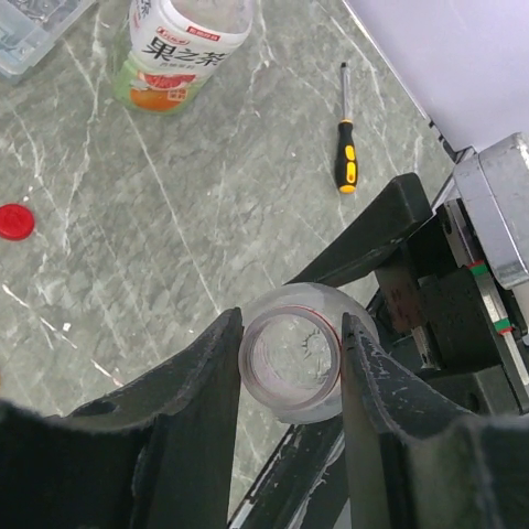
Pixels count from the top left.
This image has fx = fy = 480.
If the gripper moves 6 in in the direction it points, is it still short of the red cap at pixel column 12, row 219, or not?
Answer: yes
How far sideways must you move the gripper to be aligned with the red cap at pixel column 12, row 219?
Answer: 10.3 in to the left
